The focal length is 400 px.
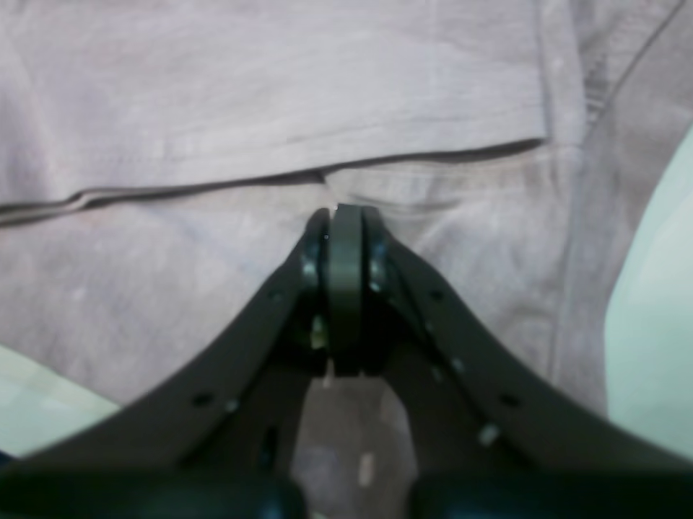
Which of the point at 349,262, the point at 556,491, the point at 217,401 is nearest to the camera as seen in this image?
the point at 556,491

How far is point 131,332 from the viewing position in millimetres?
143

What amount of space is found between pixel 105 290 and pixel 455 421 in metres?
0.131

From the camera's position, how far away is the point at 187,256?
0.143 meters

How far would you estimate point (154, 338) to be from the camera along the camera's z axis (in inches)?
5.60

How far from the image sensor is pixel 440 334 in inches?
2.77

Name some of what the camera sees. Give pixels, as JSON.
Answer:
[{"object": "T-shirt", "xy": [205, 107]}]

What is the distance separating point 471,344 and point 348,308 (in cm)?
3.2

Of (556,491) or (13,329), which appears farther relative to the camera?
(13,329)

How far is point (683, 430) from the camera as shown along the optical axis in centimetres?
11.4

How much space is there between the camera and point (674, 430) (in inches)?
4.52

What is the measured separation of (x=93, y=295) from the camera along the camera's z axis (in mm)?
145

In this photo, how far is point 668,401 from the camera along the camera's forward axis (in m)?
0.114

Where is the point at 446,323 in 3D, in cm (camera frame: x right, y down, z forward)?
(1.9, 1.2, 7.4)

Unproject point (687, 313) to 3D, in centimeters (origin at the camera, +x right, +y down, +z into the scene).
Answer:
(10.4, 1.6, 11.1)

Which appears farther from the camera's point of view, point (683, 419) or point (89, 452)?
point (683, 419)

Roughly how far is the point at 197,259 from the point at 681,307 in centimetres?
15.7

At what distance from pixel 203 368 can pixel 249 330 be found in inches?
0.45
